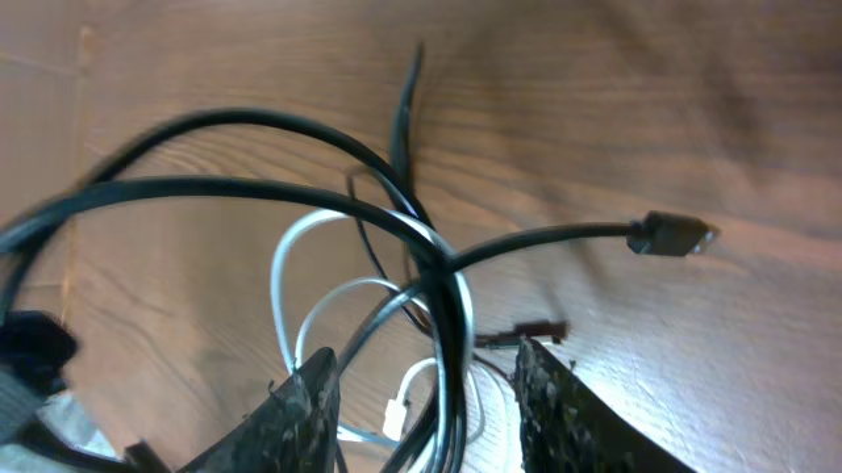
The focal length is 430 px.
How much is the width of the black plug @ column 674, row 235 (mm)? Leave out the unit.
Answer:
20
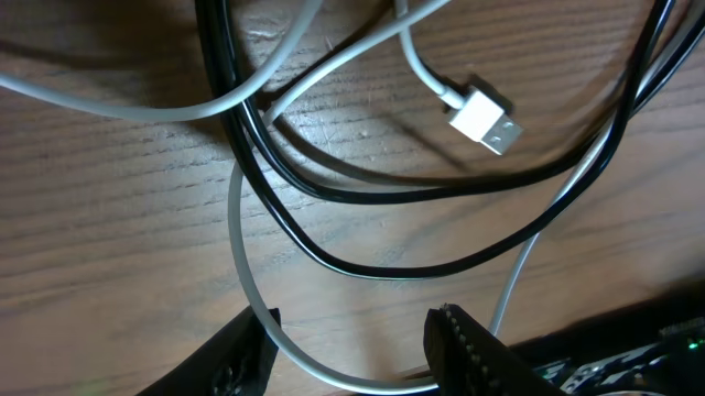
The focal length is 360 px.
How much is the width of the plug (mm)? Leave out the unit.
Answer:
14
